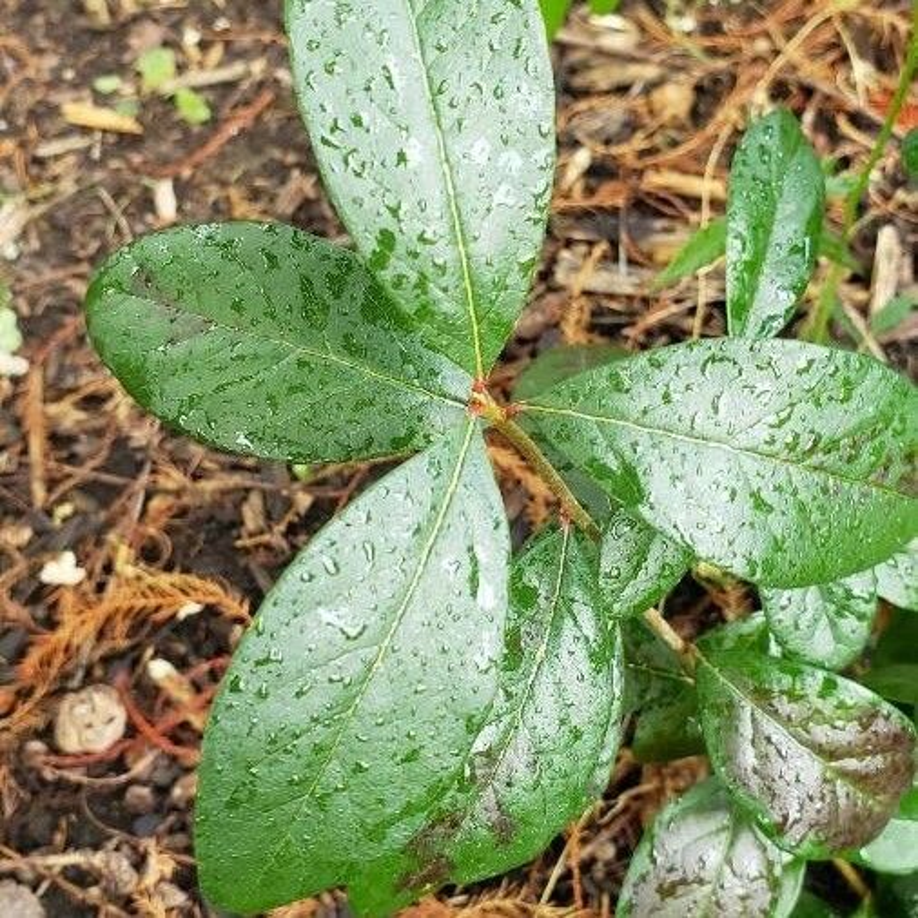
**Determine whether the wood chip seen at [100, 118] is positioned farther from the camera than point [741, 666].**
yes

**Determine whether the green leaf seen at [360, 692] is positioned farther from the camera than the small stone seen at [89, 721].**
no

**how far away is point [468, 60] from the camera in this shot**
~23 cm

